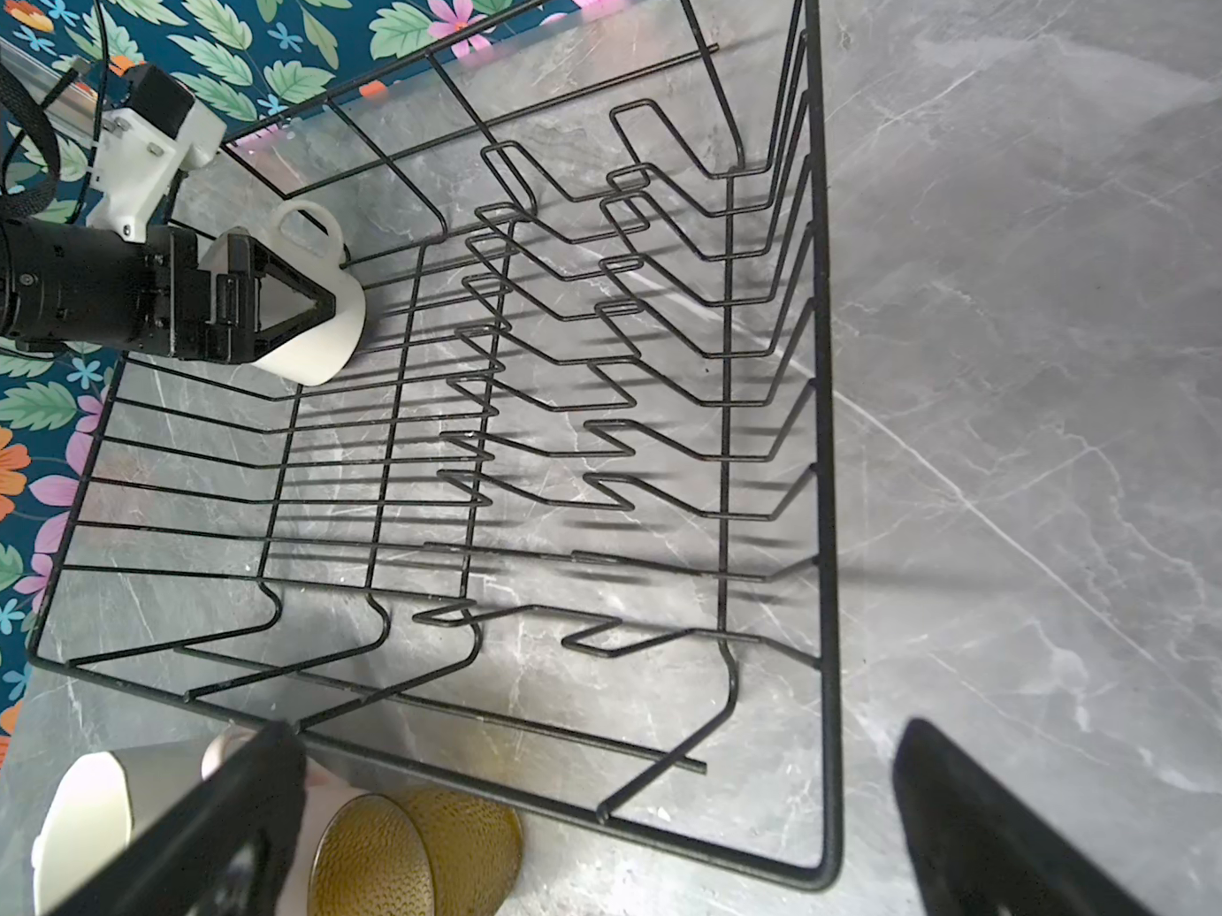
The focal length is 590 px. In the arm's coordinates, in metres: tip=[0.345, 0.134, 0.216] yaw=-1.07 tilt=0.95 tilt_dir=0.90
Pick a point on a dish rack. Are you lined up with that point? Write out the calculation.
Dish rack: pixel (496, 552)
Where the gripper would land, going straight down: (806, 703)
Offset right in the picture ≈ -0.162 m
Offset up in the picture ≈ 0.072 m
Picture right, in the arm's axes = (cos(yaw), sin(yaw)) = (cos(-1.07), sin(-1.07)) = (0.480, -0.877)
Picture up, in the arm's axes = (-sin(yaw), cos(yaw)) = (0.877, 0.480)
Move = offset right · picture right + offset up · picture up = -0.162 · (0.480, -0.877) + 0.072 · (0.877, 0.480) = (-0.015, 0.177) m
Goal = tip + move = (0.345, 0.134) + (-0.015, 0.177) = (0.330, 0.311) m
Distance to move = √((-0.015)² + 0.177²) = 0.178 m
Lined up (within 0.02 m)? 0.178 ≥ 0.02, so no
